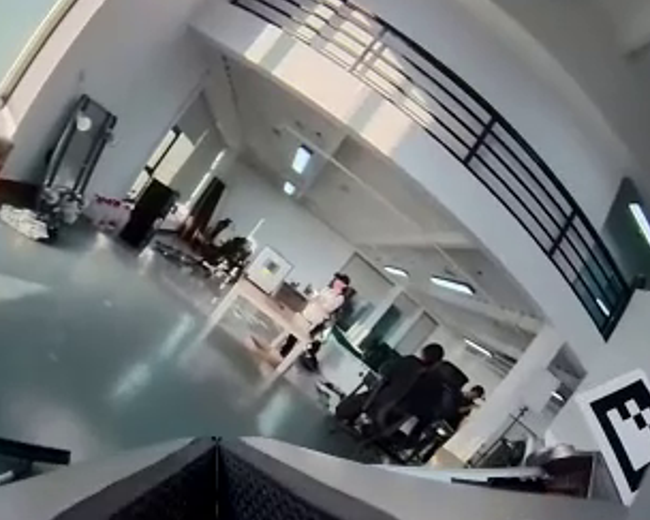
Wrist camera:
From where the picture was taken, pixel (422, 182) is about 337 centimetres away.
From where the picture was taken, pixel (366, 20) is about 334 centimetres away.
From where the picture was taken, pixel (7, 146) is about 148 centimetres away.
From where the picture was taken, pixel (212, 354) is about 249 centimetres away.
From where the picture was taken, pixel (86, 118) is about 214 centimetres away.
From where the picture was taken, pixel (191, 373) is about 194 centimetres away.
